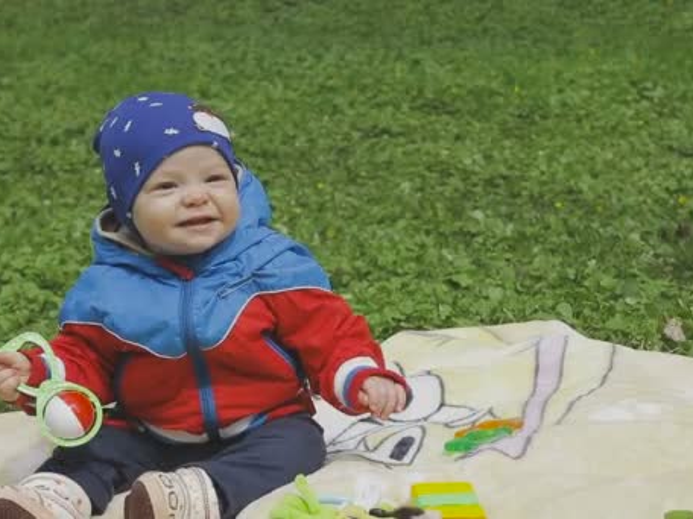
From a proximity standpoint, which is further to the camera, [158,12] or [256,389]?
[158,12]

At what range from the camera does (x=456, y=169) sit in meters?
6.74

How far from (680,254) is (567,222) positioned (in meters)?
0.69

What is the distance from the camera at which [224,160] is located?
3.02 m

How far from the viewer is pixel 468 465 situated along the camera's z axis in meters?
2.94

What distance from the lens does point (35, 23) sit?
505 inches

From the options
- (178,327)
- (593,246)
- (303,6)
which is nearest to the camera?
(178,327)

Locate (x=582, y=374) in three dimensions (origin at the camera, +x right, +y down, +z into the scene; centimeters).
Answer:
(72, 35, 370)

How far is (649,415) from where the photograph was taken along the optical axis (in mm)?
3303

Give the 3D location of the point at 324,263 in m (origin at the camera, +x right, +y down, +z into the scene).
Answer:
(-0.09, 0.02, 5.16)

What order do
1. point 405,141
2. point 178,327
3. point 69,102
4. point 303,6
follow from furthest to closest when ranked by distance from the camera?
point 303,6
point 69,102
point 405,141
point 178,327

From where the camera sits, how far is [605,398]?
3.40 metres

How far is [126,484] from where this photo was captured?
3.06m

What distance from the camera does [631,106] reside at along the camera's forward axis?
7.73 meters

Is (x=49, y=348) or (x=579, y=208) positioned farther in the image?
(x=579, y=208)

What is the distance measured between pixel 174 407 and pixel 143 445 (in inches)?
6.2

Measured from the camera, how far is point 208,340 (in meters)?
2.94

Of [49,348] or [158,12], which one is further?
[158,12]

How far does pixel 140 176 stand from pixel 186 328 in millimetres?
389

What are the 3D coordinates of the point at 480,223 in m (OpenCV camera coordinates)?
(0.63, -0.17, 5.62)

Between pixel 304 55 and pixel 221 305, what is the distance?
770cm

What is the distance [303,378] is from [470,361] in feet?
3.03

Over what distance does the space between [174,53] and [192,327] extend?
8.29m
